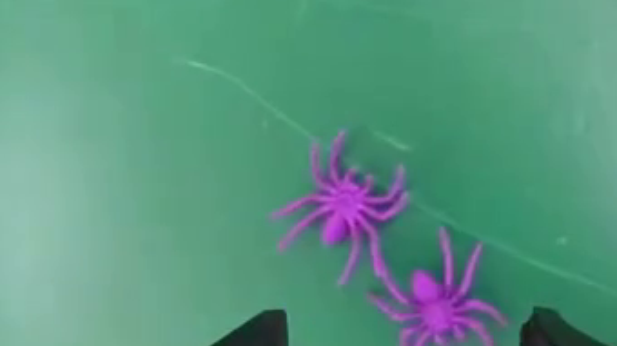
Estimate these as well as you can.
Q1. Need the closer of the surface at (133, 67) and the surface at (447, 205) to the camera.
A1. The surface at (447, 205).

Q2. Need the closer of the surface at (186, 225) and the surface at (523, 67) to the camera.
A2. The surface at (523, 67).

Q3. Along the viewing direction, how far away is the surface at (430, 19)? A rough figure will do. Say it as you would aloud.
A3. Five inches.

Q4. How far from the camera would you say the surface at (363, 91) is? A rough figure will do. Say it as you would aloud.
A4. Six inches.

Q5. Find the distance between the surface at (291, 287) and the camera. A rough figure will do. Say it as you would aloud.
A5. Six inches.

Q6. How far is the surface at (430, 19) away from the surface at (186, 225)? A rough figure will do. Say it as you would aloud.
A6. Three inches.

Q7. Say how far the surface at (363, 91) is from the surface at (291, 287). A rough figure will do. Say it as you would aloud.
A7. Two inches.

